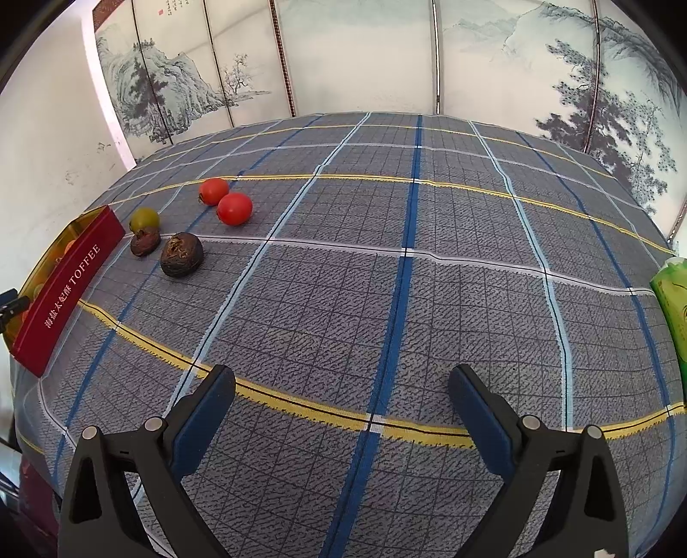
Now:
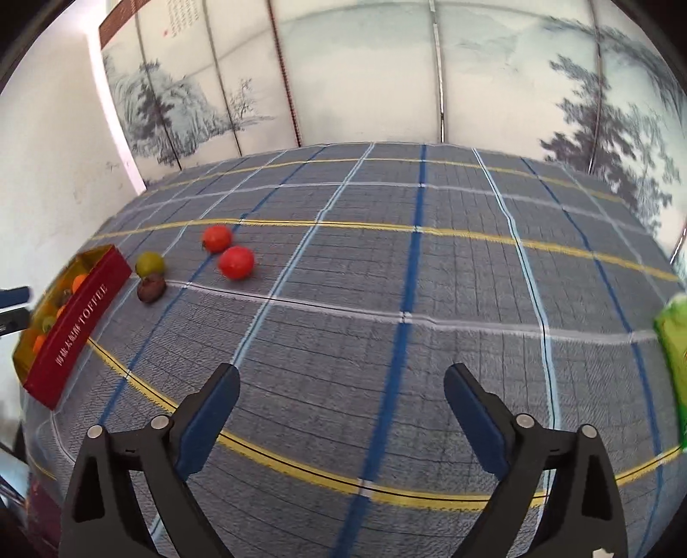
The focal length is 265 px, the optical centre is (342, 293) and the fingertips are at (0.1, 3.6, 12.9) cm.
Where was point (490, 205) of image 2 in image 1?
[486, 166]
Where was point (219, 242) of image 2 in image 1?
[216, 194]
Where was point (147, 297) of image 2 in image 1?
[140, 249]
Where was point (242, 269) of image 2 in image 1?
[240, 214]
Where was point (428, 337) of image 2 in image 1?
[432, 270]
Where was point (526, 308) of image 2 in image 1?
[526, 251]
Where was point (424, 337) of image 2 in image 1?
[427, 269]
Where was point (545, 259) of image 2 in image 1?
[542, 214]
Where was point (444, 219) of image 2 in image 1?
[442, 174]
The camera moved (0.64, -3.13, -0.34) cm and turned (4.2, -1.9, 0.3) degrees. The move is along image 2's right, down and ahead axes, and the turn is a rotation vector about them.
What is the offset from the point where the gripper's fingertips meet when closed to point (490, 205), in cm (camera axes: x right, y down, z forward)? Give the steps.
In image 1: (486, 166)
Lens distortion: too large to triangulate
Estimated depth ≈ 26.6 cm
Right of the camera ≈ 17.5 cm
Down from the camera ≈ -10.4 cm
Offset = (right, down, depth) − fingertips = (17.5, -10.4, 26.6) − (0.1, 3.6, 12.9) = (17.4, -14.0, 13.7) cm
Between the fingers? no
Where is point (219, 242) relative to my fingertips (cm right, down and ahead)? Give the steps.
In image 1: (216, 194)
Lens distortion: too large to triangulate
Estimated depth ≈ 25.7 cm
Right of the camera ≈ -13.1 cm
Down from the camera ≈ -5.4 cm
Offset = (right, down, depth) − fingertips = (-13.1, -5.4, 25.7) − (0.1, 3.6, 12.9) = (-13.2, -9.0, 12.8) cm
Between the fingers? no
